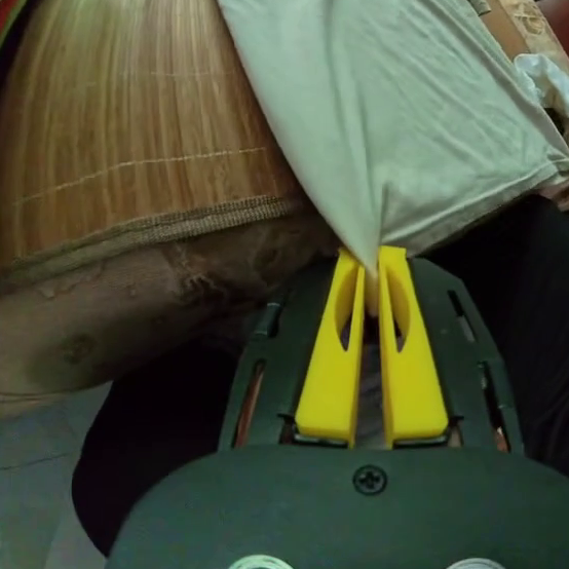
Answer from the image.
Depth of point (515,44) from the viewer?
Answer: 0.386 metres
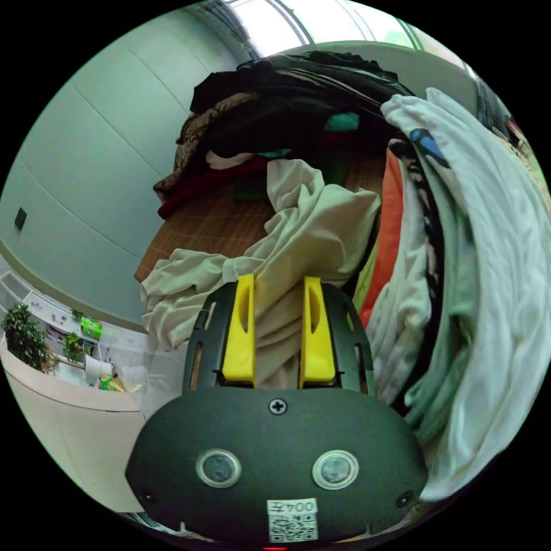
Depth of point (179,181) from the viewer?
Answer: 0.382 metres
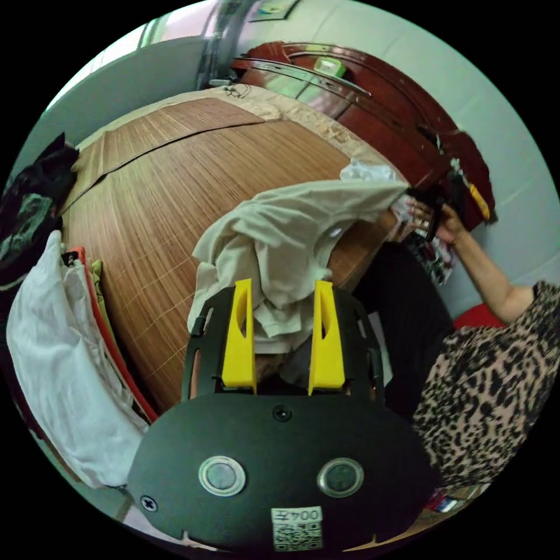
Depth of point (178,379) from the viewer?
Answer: 0.220 metres
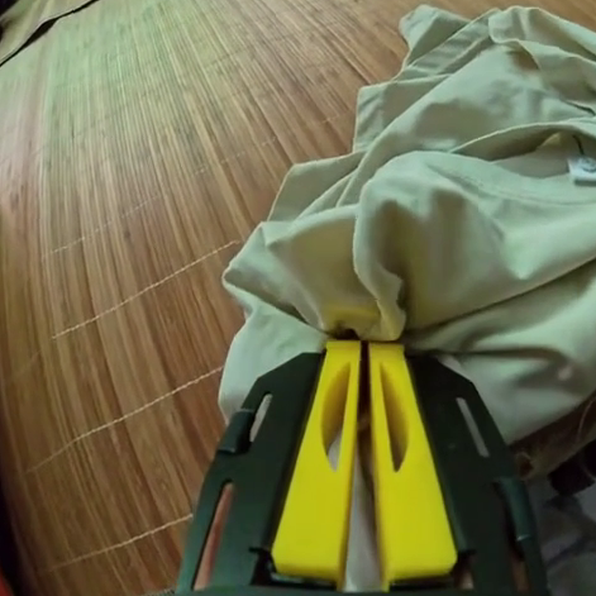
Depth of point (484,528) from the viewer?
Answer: 0.054 metres
